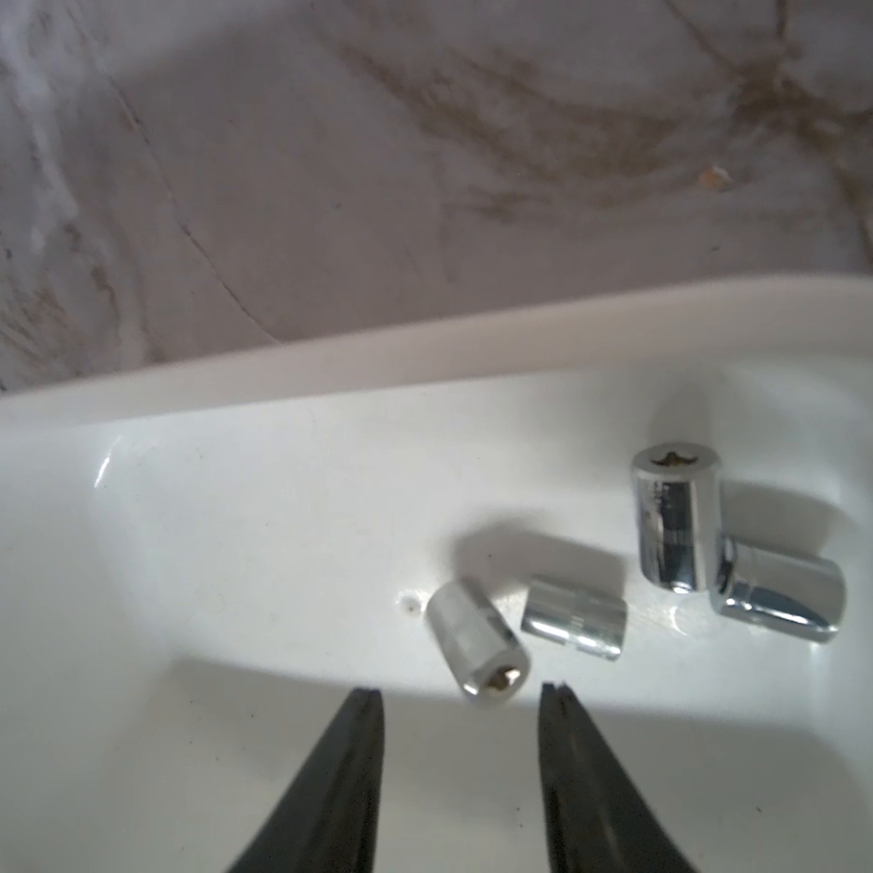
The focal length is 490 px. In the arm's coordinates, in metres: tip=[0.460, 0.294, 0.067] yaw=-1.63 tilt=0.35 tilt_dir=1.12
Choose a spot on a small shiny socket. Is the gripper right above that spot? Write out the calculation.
Small shiny socket: pixel (572, 616)
Where the gripper would land: (516, 580)
Offset right in the image ≈ 0.016 m
Offset up in the image ≈ -0.005 m
Image right, in the arm's axes = (cos(yaw), sin(yaw)) = (cos(-1.63), sin(-1.63)) = (-0.059, -0.998)
Image up, in the arm's axes = (-sin(yaw), cos(yaw)) = (0.998, -0.059)
Move = offset right * image right + offset up * image up = 0.016 * (-0.059, -0.998) + (-0.005) * (0.998, -0.059) = (-0.006, -0.016) m
New position = tip + move = (0.460, 0.294) + (-0.006, -0.016) = (0.454, 0.278) m
Length of the move = sqrt((-0.006)^2 + (-0.016)^2) = 0.017 m
Lined up (within 0.02 m)? 0.017 < 0.02, so yes
